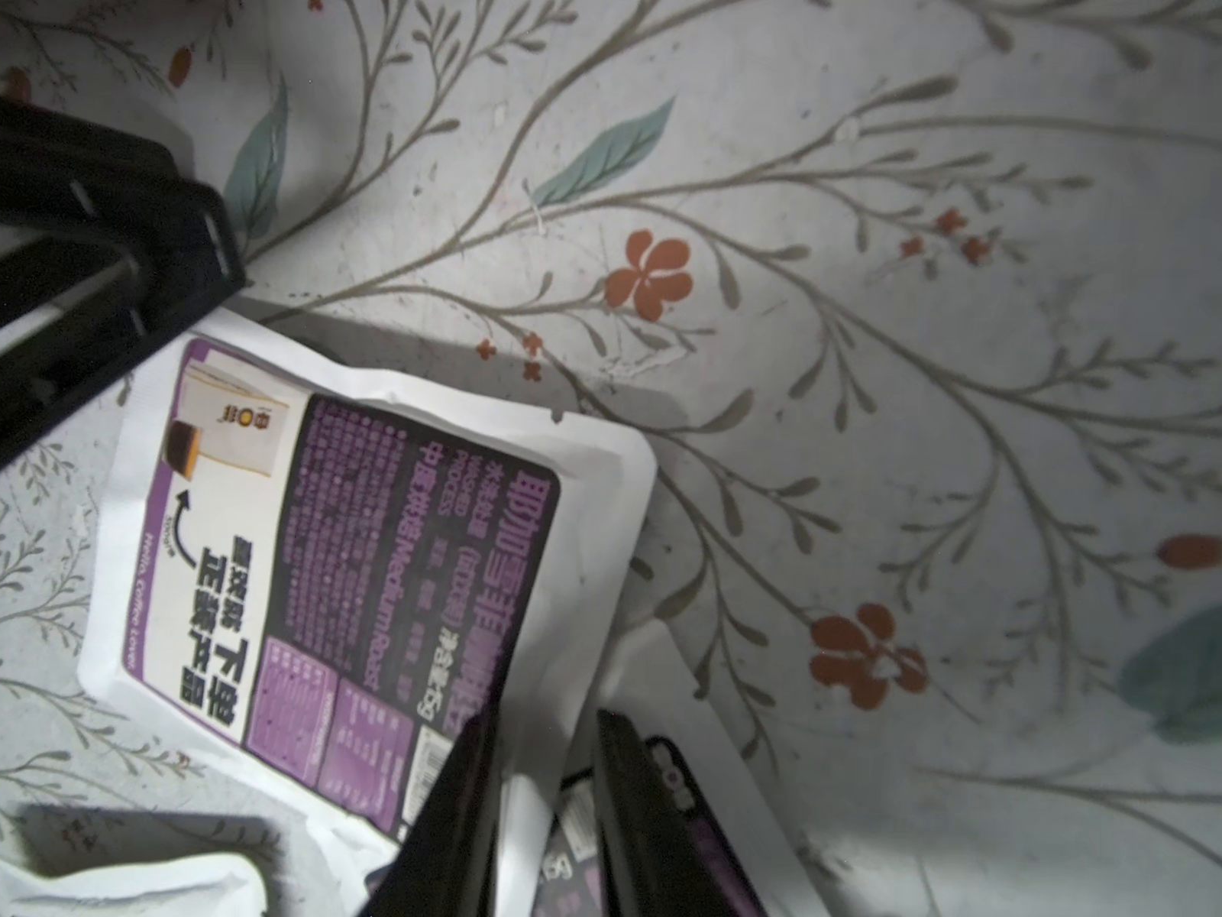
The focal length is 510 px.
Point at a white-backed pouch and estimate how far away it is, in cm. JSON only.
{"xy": [349, 523], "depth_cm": 11.0}
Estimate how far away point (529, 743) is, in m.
0.103
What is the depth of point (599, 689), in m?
0.103
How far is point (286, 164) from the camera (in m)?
0.113
